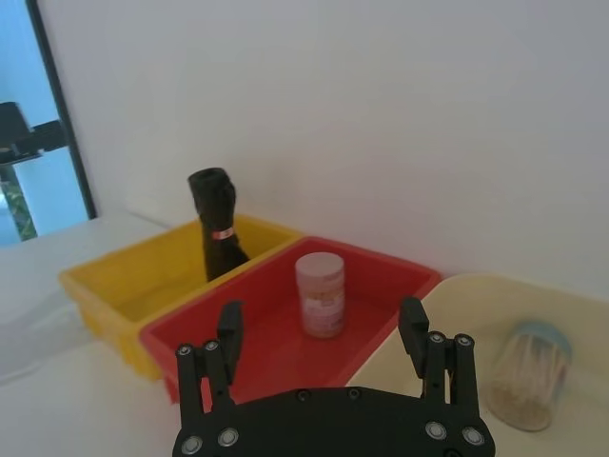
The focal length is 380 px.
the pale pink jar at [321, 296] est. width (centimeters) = 4.6
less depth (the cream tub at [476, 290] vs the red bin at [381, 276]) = cream tub
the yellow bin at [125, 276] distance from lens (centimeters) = 47.7
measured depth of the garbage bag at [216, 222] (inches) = 17.2
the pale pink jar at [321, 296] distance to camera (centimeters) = 37.0
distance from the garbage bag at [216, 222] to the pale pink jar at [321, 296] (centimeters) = 15.6
